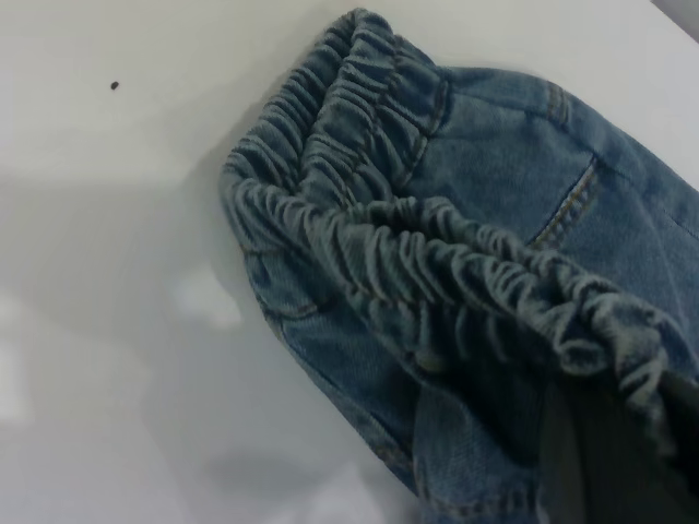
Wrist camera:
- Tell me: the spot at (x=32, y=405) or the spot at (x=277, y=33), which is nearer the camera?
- The spot at (x=32, y=405).
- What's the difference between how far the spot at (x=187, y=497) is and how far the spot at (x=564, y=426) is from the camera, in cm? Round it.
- 11 cm.
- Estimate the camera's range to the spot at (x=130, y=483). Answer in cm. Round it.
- 22 cm.
